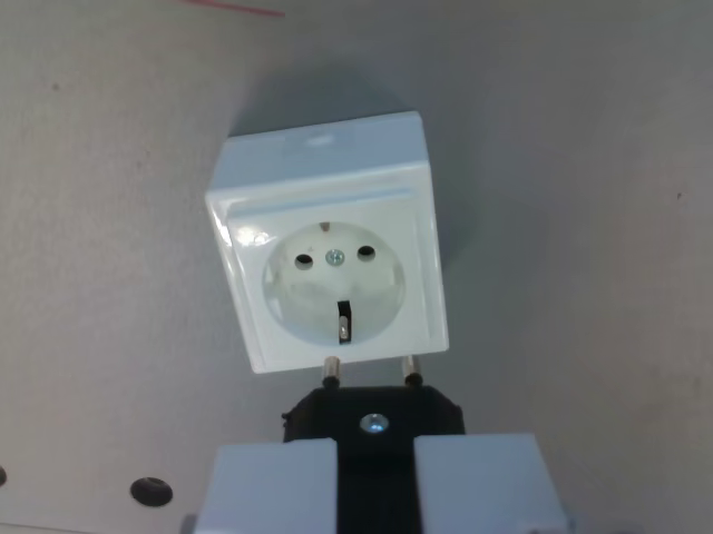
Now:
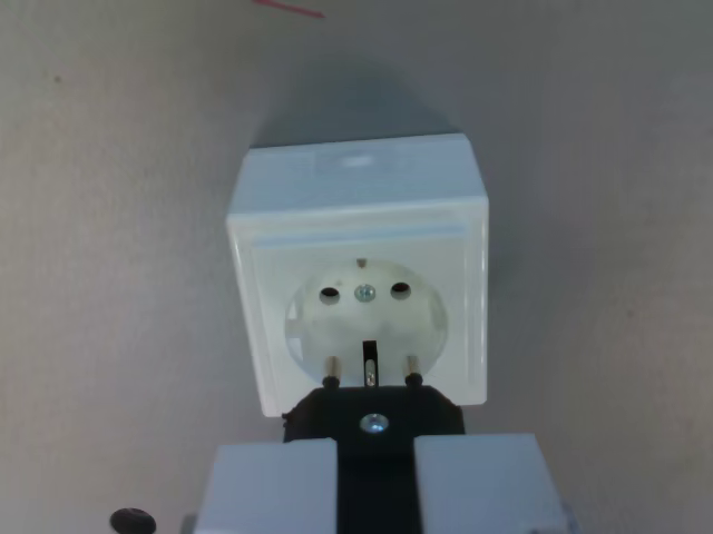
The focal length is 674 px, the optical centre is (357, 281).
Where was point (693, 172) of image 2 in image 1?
[628, 132]
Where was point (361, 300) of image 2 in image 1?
[332, 265]
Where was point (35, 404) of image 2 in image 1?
[54, 384]
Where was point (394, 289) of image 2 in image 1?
[361, 253]
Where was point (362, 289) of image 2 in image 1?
[332, 254]
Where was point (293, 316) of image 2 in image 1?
[270, 279]
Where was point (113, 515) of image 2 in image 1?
[132, 485]
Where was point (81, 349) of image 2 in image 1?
[92, 331]
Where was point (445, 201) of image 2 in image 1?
[392, 169]
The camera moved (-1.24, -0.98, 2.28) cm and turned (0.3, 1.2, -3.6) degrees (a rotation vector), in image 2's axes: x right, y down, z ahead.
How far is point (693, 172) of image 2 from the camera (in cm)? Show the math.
Match in image 1: (628, 132)
Lens distortion: small
Corrected for the turn = (628, 132) rotated by (-0.3, -1.2, 3.6) degrees = (620, 154)
Shift in x = 620 - 693 = -73 px
Pixels from centre = 620 - 357 = 263 px
Depth = (focal length * move right - pixels from centre * move ahead) / shift = (674 * (-1.24) - 263 * 2.28) / (-73) = (-835.76 - 599.64) / (-73) = -1435.4 / (-73) = 19.7 cm
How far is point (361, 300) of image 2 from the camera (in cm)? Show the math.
Match in image 1: (332, 265)
Lens distortion: small
Corrected for the turn = (332, 265) rotated by (-0.3, -1.2, 3.6) degrees = (319, 267)
Shift in x = 319 - 361 = -42 px
Pixels from centre = 319 - 357 = -38 px
Depth = (focal length * move right - pixels from centre * move ahead) / shift = (674 * (-1.24) - (-38) * 2.28) / (-42) = (-835.76 - (-86.64)) / (-42) = -749.12 / (-42) = 17.8 cm
